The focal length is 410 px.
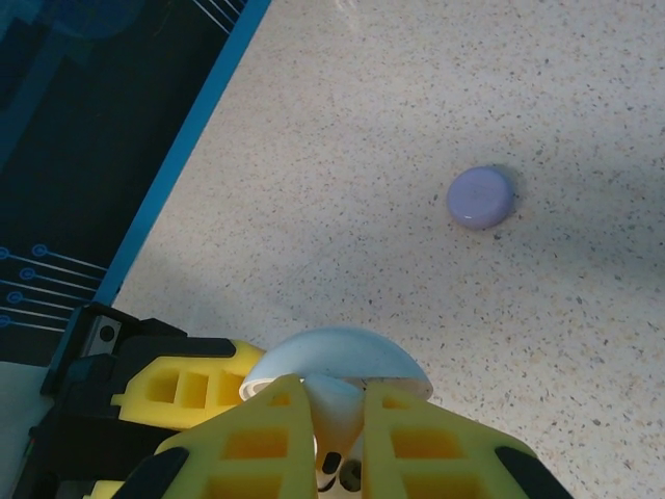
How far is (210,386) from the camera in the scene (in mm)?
121

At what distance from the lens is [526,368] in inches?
10.63

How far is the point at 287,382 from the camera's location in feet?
0.291

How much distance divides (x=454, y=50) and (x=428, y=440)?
402 millimetres

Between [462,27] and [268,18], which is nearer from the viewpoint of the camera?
[462,27]

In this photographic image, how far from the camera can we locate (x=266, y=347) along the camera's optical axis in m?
0.399

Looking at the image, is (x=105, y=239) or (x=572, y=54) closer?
(x=572, y=54)

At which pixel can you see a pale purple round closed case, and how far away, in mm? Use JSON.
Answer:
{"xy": [480, 198], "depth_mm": 305}

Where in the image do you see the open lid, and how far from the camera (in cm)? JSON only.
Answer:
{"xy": [338, 359], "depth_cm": 9.5}

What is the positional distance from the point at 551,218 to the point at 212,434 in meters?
0.290

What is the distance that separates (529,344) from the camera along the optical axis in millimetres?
273

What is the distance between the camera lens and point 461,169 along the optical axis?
34.3cm

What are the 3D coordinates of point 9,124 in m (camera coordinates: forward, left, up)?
(0.498, 0.401, 0.160)

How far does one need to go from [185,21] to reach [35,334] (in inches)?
20.32

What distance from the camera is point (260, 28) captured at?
59.8cm

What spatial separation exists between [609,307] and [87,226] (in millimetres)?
644

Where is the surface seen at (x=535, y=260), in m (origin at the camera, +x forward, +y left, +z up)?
(0.288, -0.144, -0.005)

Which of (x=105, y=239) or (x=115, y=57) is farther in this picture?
(x=105, y=239)

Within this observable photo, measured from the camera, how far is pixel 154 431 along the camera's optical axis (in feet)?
0.472
